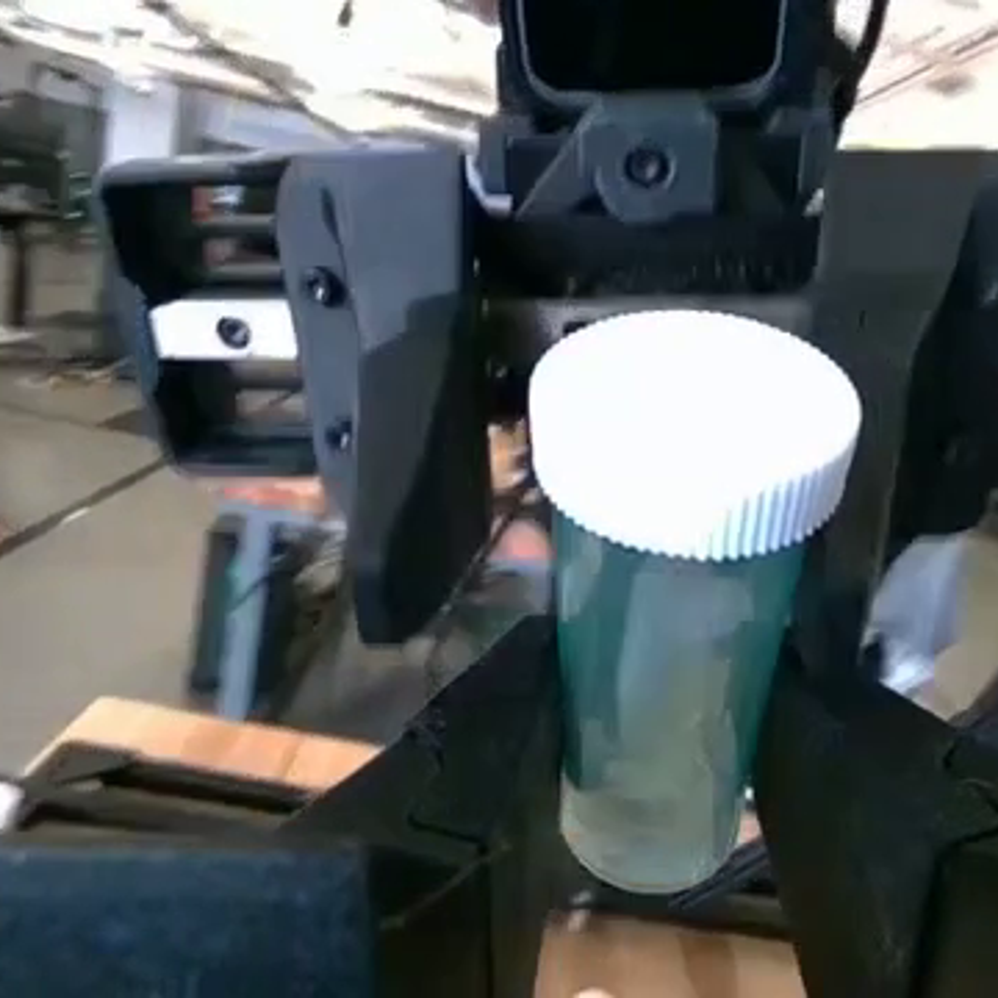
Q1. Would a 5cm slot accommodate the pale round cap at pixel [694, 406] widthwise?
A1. yes

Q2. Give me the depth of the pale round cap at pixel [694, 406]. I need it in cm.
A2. 7.6cm

